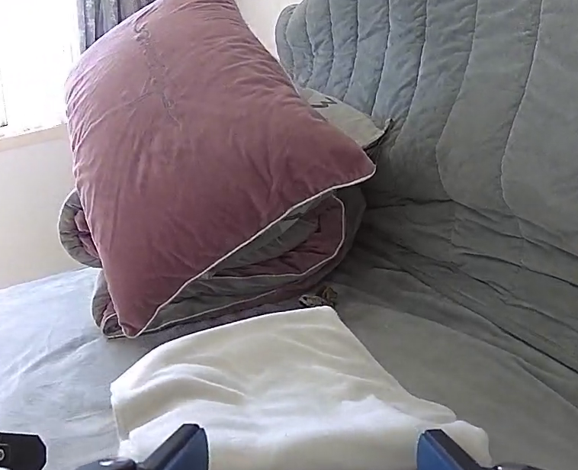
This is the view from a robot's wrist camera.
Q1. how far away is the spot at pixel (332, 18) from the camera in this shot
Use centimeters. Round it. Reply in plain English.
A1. Maybe 111 cm.

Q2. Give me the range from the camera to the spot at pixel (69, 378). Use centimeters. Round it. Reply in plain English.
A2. 69 cm or so.

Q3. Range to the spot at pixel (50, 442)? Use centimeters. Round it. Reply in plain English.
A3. It's about 51 cm away.

